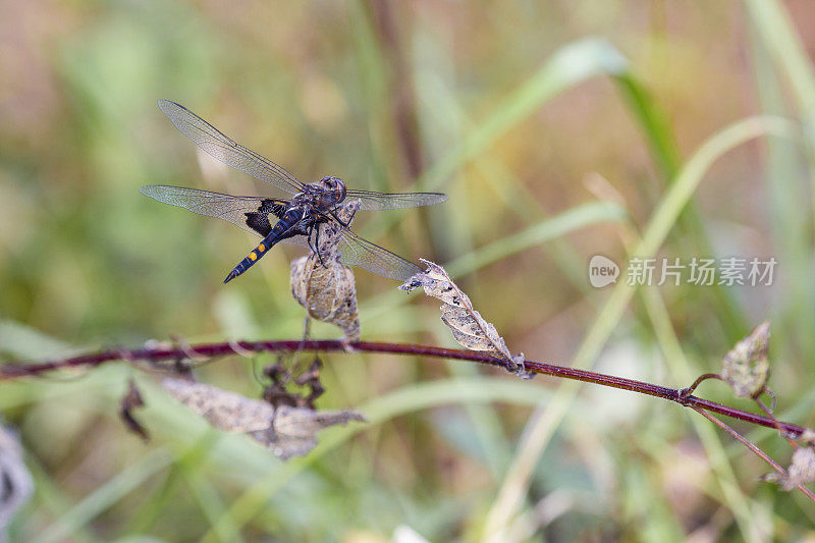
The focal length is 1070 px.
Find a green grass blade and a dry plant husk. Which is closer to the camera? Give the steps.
Green grass blade: at (619, 306), depth ≈ 34.8 cm
Dry plant husk: at (258, 418), depth ≈ 28.9 cm
Depths: 28.9 < 34.8
Answer: dry plant husk
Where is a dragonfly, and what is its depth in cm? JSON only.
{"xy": [289, 210], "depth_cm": 32.6}
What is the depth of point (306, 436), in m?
0.289
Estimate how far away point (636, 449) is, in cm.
38.0
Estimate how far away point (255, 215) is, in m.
0.337
